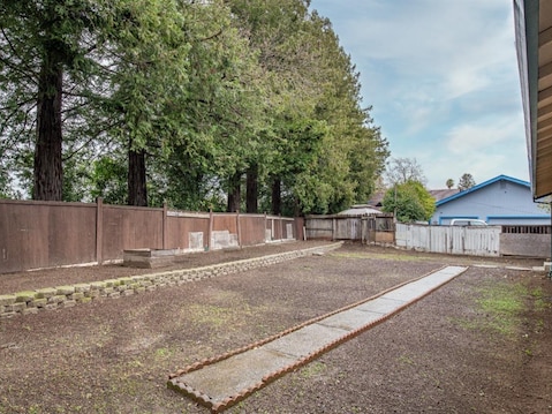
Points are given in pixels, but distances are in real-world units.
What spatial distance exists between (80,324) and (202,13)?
6.97 m

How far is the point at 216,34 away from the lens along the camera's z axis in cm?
809

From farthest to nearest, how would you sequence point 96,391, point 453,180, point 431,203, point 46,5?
1. point 453,180
2. point 431,203
3. point 46,5
4. point 96,391

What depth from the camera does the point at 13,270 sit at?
648cm

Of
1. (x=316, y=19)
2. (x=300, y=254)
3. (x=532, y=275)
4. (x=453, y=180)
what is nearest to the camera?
(x=532, y=275)

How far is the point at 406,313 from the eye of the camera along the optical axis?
18.7ft

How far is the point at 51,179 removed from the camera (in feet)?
26.3

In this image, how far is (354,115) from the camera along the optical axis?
24.9 metres

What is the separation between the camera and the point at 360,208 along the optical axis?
23.6 m

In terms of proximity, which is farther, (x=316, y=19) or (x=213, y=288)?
(x=316, y=19)

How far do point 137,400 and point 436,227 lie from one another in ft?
54.9

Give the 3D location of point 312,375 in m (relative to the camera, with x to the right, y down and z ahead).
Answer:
(0.33, 1.52, 3.29)

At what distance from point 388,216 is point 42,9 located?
1636 centimetres

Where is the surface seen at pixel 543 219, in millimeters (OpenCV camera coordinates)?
(15928, 758, 22205)

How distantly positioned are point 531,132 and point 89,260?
814 centimetres

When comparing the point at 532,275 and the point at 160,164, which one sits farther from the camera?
the point at 160,164

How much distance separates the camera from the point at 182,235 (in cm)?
1139

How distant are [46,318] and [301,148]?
523 inches

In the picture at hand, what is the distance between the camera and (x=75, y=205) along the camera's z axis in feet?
25.2

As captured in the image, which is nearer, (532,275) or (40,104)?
(40,104)

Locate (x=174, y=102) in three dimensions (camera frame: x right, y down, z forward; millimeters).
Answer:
(-2362, -2436, 8385)

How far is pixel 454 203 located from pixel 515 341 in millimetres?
22499

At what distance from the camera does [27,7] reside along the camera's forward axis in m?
6.09
